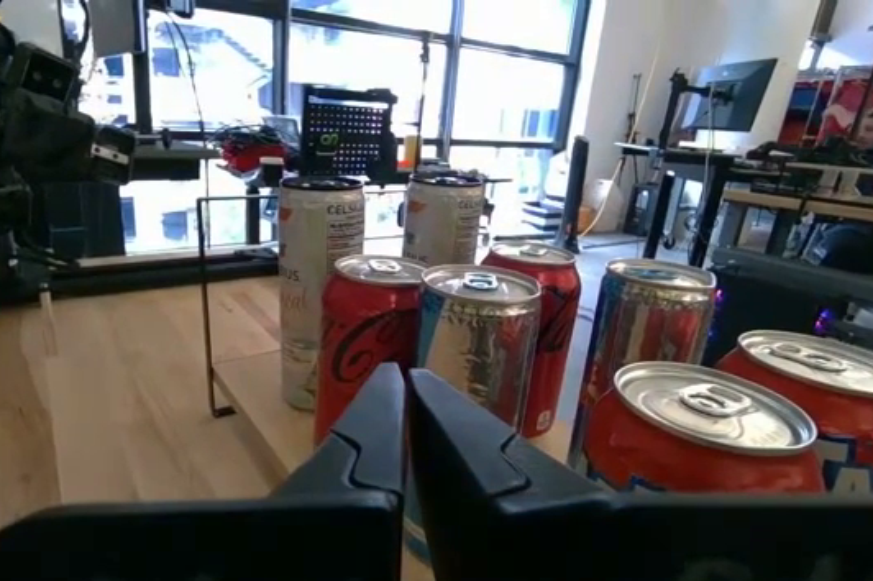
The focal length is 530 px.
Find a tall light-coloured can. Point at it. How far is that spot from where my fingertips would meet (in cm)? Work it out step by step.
Where the fingertips would meet: pixel (416, 388), depth ~ 10.9 cm
Tall light-coloured can: pixel (445, 197), depth ~ 37.4 cm
Ahead = object depth - fingertip depth = 37.4 - 10.9 = 26.5 cm
Right of the fingertips ~ 4.6 cm
Down from the fingertips ~ -8.9 cm
Total distance = sqrt(ahead**2 + right**2 + down**2) = sqrt(26.5**2 + 4.6**2 + (-8.9)**2) = 28.3 cm
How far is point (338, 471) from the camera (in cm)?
6.3
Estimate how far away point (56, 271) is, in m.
0.708
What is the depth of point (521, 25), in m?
4.621
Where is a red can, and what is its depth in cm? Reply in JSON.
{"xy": [824, 371], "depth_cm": 19.0}
